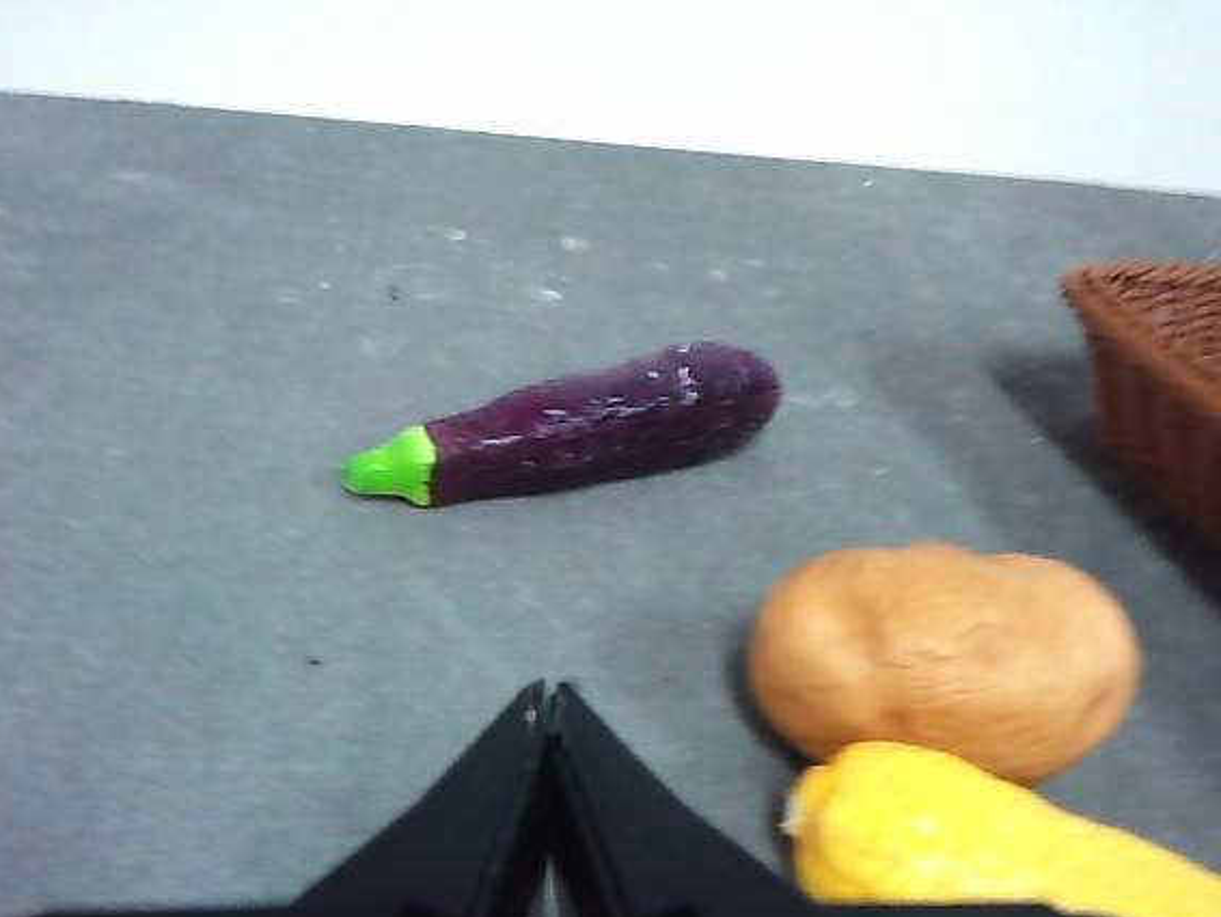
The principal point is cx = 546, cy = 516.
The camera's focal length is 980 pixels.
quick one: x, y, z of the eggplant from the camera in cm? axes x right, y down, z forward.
(4.6, -4.0, 35.2)
